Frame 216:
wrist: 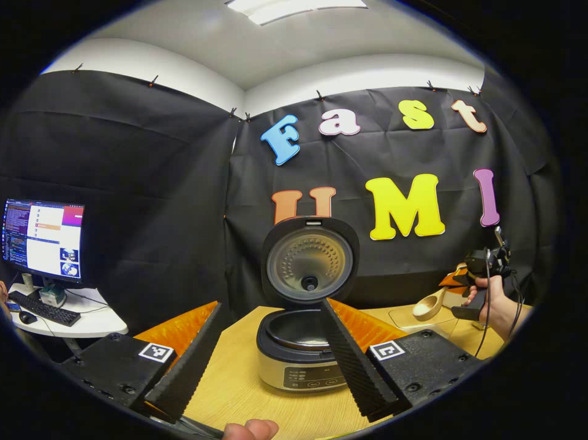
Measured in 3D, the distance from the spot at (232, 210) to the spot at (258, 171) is 0.293 meters.
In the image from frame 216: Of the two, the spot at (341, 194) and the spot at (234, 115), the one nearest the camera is the spot at (341, 194).
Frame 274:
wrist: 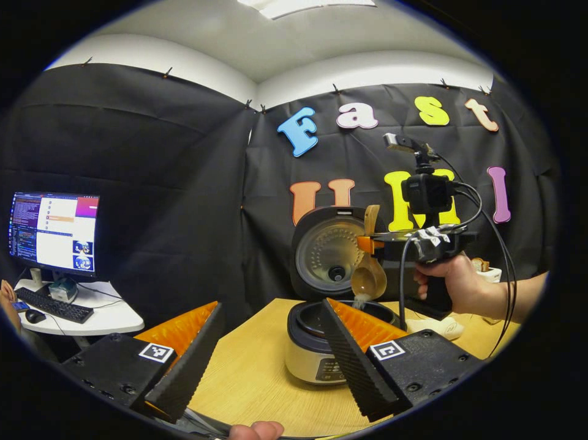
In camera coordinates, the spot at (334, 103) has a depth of 0.946 meters.
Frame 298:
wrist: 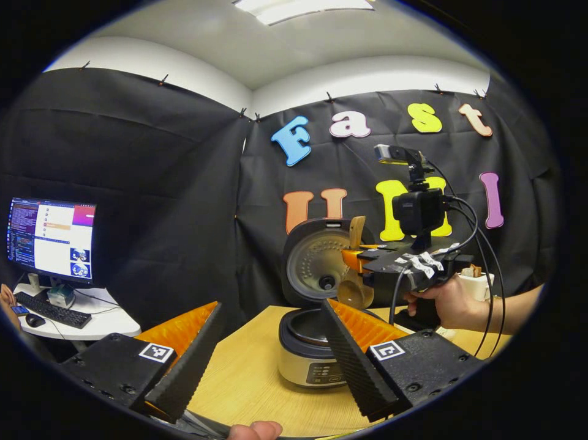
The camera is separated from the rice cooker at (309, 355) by 0.220 meters.
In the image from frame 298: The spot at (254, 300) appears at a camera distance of 0.914 meters.
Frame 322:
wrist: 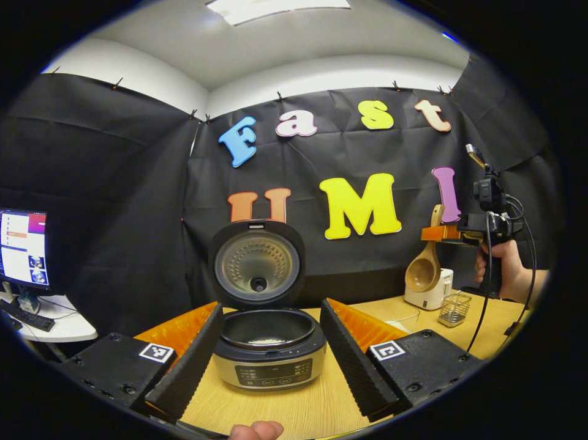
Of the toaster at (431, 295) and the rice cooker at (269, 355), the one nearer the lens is the rice cooker.
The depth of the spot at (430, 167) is 0.711 meters.
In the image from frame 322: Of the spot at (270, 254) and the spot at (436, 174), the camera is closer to the spot at (270, 254).
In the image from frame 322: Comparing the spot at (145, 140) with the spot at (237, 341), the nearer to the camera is the spot at (237, 341).
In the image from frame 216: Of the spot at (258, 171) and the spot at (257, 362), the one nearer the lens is the spot at (257, 362).
